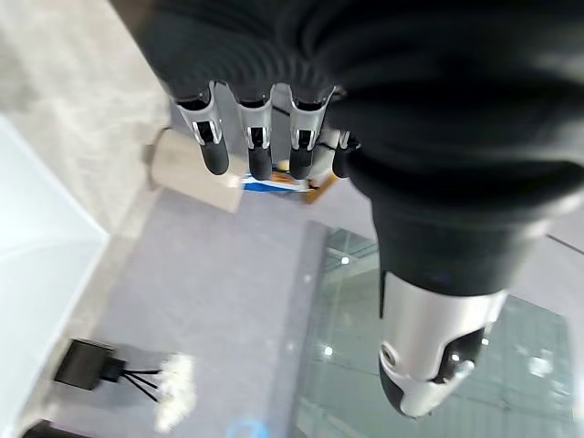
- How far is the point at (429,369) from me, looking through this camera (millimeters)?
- The depth is 80 millimeters.
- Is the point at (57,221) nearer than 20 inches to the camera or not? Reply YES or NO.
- YES
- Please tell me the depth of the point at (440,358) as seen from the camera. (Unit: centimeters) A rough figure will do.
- It's about 8 centimeters away.
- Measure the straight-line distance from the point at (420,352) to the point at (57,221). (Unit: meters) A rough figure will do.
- approx 0.28 meters
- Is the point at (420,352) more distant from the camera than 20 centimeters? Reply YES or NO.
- NO
